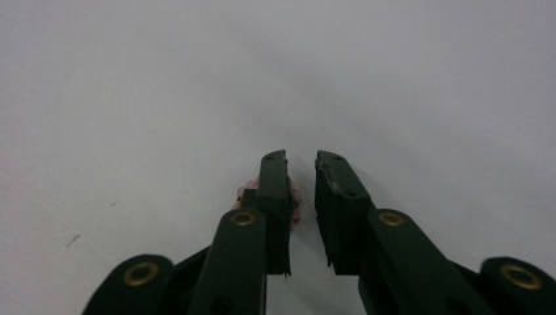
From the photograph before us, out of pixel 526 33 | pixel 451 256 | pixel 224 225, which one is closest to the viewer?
pixel 224 225

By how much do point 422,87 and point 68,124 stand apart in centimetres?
15.7

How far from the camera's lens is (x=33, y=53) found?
0.422 feet

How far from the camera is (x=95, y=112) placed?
0.123 m

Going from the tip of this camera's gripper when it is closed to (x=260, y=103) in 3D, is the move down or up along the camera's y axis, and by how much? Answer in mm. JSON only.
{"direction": "up", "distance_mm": 30}

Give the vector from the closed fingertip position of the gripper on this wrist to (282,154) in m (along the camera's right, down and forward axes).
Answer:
(-0.007, -0.008, -0.008)

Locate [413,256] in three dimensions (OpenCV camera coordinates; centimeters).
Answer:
(2.7, 2.0, 5.7)

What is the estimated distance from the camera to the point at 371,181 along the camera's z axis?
0.118 metres

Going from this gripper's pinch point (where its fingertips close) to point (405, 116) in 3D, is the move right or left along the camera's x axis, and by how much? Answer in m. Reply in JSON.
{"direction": "right", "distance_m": 0.048}

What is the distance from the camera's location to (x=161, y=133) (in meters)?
0.121

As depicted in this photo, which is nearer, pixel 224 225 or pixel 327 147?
pixel 224 225

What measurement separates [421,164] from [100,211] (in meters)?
0.133

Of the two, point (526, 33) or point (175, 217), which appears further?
point (526, 33)

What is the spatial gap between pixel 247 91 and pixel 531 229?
0.429 feet

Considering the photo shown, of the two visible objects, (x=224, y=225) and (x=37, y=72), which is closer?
(x=224, y=225)

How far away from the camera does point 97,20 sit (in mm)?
134

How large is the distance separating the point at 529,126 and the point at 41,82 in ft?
0.713

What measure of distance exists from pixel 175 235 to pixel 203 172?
27 millimetres

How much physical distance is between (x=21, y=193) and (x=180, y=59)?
3.33 inches

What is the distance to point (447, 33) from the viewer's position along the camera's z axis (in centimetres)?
13.6

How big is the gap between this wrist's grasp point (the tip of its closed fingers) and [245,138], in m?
0.028

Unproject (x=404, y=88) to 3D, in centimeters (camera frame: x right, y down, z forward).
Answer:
(5.7, -3.1, 12.9)

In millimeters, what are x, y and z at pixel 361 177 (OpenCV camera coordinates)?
(35, 9, 118)

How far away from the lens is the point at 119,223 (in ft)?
0.366

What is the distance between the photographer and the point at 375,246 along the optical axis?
6.4 centimetres

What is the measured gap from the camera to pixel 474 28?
0.451ft

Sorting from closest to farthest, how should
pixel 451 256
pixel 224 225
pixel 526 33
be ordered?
pixel 224 225, pixel 451 256, pixel 526 33
